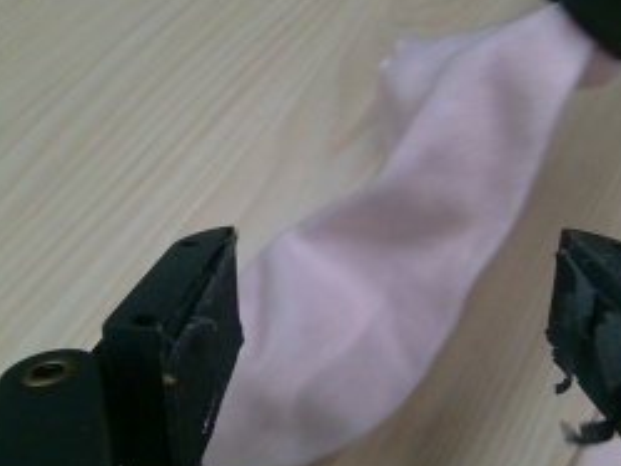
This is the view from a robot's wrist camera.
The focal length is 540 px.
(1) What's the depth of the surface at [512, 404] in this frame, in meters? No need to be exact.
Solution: 0.15 m
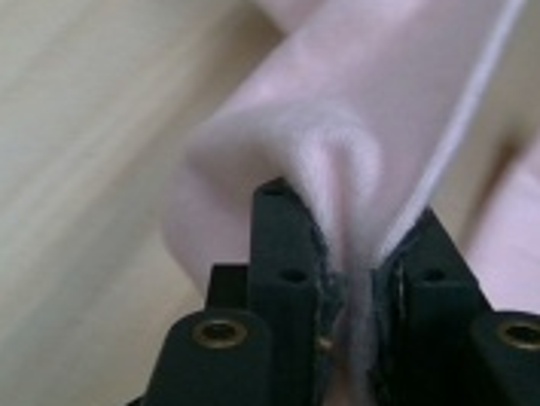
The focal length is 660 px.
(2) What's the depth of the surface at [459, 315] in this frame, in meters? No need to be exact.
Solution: 0.08 m
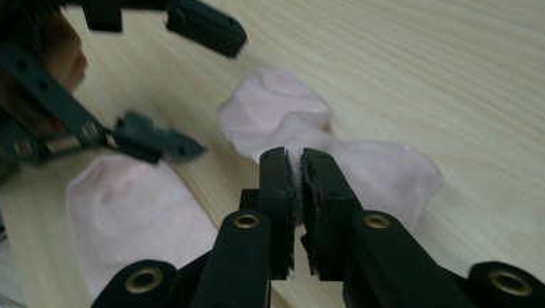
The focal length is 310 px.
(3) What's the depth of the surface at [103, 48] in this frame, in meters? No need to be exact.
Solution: 0.31 m
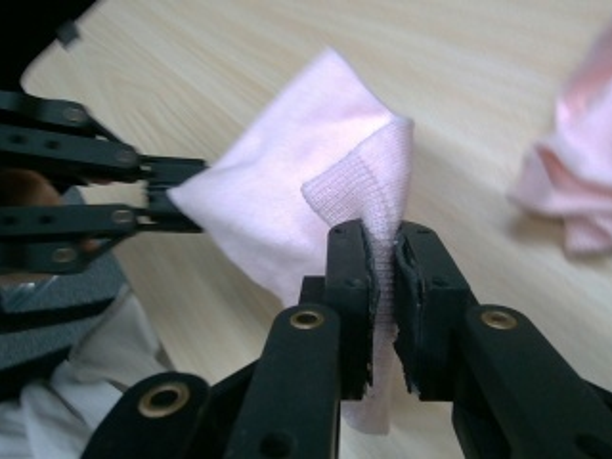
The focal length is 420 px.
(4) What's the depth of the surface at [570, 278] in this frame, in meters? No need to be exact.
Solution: 0.14 m
